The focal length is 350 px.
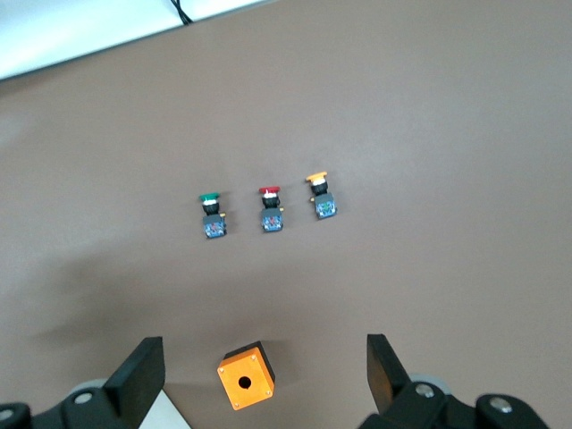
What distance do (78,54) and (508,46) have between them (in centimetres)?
78.7

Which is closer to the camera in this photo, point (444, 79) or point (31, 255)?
point (444, 79)

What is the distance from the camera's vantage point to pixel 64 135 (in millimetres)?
651

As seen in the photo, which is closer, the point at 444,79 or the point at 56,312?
the point at 444,79

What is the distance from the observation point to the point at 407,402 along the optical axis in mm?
100

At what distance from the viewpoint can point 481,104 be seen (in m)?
0.61

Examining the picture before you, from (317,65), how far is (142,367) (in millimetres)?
605

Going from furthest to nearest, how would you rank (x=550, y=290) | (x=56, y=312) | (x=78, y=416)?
(x=56, y=312) > (x=550, y=290) > (x=78, y=416)

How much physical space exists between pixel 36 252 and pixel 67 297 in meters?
0.10

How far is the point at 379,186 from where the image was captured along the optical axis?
24.50 inches

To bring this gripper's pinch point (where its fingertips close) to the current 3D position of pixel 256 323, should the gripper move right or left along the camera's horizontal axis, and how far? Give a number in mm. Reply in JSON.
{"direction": "left", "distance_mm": 48}

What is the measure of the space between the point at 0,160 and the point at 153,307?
408 mm

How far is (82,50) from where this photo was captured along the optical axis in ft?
2.10

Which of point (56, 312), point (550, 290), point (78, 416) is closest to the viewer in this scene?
point (78, 416)

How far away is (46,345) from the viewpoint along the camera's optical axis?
657 mm

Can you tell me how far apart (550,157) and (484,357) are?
37.4 cm

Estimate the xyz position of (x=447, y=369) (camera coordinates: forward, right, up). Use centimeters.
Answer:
(62.1, 28.8, -27.8)

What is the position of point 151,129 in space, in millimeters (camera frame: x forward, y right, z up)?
(642, -255, 162)

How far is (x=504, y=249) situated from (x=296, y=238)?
373 mm

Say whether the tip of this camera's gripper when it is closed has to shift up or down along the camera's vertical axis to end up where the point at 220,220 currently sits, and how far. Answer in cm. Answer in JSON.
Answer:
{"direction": "up", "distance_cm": 5.2}

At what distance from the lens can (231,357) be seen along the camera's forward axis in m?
0.61

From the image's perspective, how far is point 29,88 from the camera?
65.3cm

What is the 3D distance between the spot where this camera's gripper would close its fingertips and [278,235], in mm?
470

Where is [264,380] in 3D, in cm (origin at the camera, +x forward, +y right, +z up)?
(57.6, -4.0, -27.5)

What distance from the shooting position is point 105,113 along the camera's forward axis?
0.65m

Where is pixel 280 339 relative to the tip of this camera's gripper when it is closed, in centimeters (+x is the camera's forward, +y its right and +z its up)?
(47.2, -0.4, -16.7)
